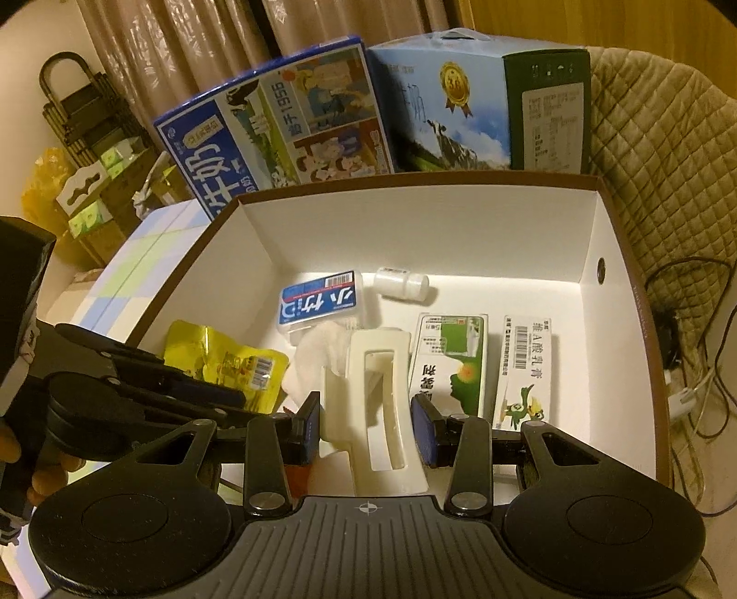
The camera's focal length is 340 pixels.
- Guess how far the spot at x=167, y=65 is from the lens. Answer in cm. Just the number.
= 108.9
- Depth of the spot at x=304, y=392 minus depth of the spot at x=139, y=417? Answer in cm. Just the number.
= 15.0
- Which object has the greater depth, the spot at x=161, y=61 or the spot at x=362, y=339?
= spot at x=161, y=61
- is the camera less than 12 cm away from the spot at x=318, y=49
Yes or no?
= no
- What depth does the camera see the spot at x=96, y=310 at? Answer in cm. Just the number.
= 50.4
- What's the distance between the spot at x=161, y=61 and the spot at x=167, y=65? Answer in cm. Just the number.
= 4.8
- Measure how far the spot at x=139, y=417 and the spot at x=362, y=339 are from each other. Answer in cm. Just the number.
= 10.7
